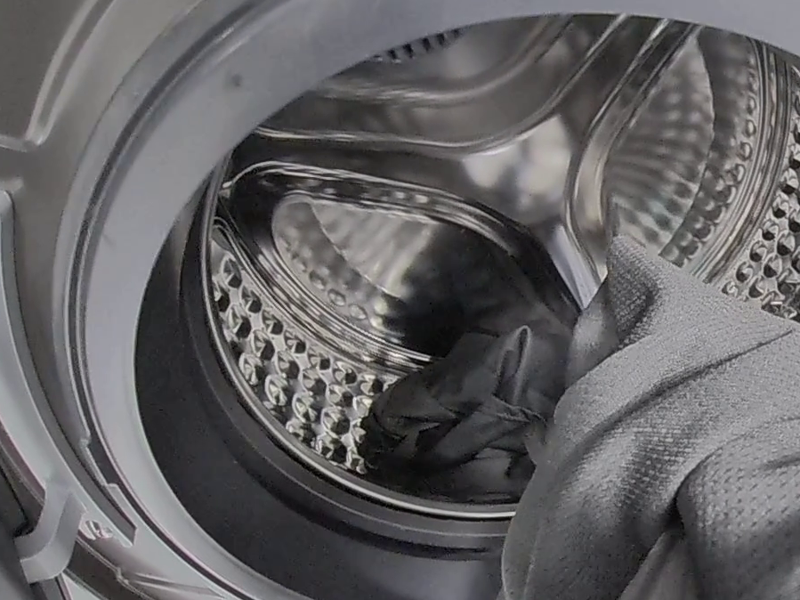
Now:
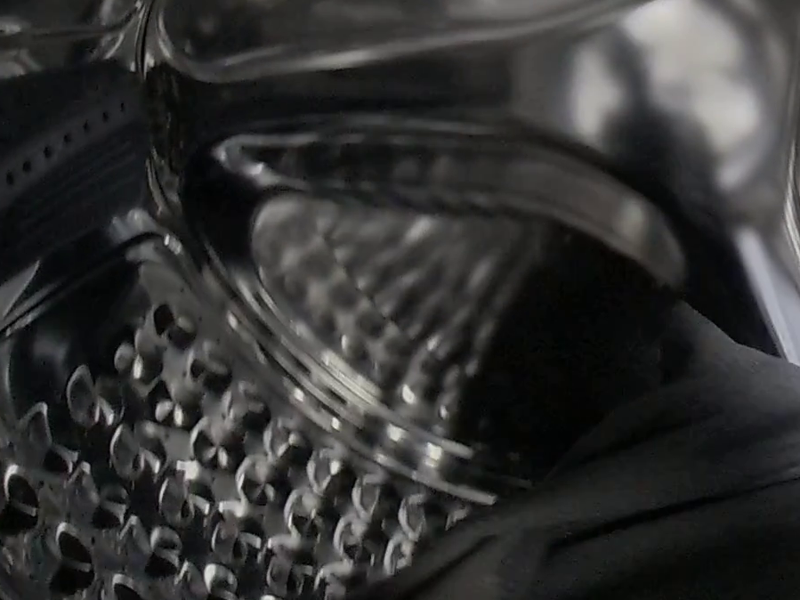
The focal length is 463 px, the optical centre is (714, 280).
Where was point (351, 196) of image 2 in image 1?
[334, 200]
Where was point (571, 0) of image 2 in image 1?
[468, 126]
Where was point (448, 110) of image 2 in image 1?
[405, 168]
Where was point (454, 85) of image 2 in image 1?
[409, 157]
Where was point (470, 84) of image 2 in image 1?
[417, 157]
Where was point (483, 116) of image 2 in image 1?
[423, 173]
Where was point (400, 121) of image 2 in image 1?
[378, 170]
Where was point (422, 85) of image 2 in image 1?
[392, 155]
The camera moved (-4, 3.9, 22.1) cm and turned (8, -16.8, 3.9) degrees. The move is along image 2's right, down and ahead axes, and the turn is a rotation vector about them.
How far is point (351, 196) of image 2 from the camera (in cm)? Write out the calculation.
In image 1: (334, 200)
Lens distortion: too large to triangulate
Depth by eye ~ 16.7 cm
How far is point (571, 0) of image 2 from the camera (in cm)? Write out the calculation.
In image 1: (468, 126)
Lens distortion: too large to triangulate
Depth by eye ~ 14.1 cm
